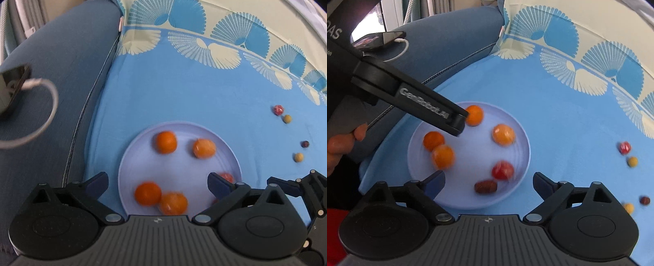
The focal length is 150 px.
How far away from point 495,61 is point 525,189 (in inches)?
15.43

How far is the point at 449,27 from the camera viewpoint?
1.016 ft

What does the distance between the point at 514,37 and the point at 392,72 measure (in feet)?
1.81

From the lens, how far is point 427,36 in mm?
267

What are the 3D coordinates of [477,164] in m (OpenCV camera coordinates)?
(-0.019, 0.043, 0.242)

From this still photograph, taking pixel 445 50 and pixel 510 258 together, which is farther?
pixel 445 50

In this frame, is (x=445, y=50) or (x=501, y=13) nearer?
(x=445, y=50)

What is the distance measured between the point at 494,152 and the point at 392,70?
208 millimetres

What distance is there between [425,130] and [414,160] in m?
0.06

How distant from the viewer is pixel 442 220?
0.179ft

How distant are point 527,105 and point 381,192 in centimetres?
32.2

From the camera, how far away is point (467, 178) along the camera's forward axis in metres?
0.23

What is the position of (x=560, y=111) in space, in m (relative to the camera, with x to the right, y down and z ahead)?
(0.166, -0.060, 0.328)

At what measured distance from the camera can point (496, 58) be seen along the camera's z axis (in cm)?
45.4

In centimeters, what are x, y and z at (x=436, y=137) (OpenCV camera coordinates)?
(-8.5, -0.1, 23.8)

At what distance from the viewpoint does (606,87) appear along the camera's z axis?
0.40 m

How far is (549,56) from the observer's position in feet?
1.54

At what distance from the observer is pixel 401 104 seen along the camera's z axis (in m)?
0.08

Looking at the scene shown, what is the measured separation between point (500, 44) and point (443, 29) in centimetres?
26.0

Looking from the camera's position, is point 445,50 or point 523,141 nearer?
point 523,141

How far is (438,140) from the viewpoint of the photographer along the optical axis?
237mm

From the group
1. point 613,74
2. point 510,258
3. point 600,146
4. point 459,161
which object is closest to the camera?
point 510,258

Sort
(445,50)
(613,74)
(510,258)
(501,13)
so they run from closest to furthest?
(510,258)
(445,50)
(613,74)
(501,13)
